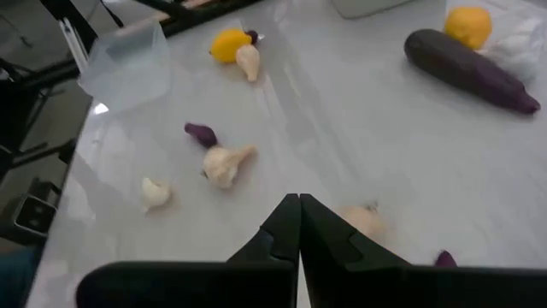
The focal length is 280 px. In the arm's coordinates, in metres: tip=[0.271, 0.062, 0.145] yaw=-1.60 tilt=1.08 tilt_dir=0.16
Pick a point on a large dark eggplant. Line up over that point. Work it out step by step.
Large dark eggplant: at (466, 68)
Going straight down, the gripper lands at: (348, 291)
Gap right in the image ≈ 0.161 m
Gap up in the image ≈ 0.205 m
Image right, in the arm's axes = (cos(yaw), sin(yaw)) = (cos(-1.60), sin(-1.60)) = (-0.029, -1.000)
Image up, in the arm's axes = (-sin(yaw), cos(yaw)) = (1.000, -0.029)
Move = gap right * image right + gap up * image up = 0.161 * (-0.029, -1.000) + 0.205 * (1.000, -0.029) = (0.200, -0.167) m
Target = tip + move = (0.271, 0.062) + (0.200, -0.167) = (0.471, -0.105) m
Length of the move = sqrt(0.200^2 + (-0.167)^2) = 0.261 m
Lined up before moving (within 0.02 m)? 0.261 >= 0.02, so no
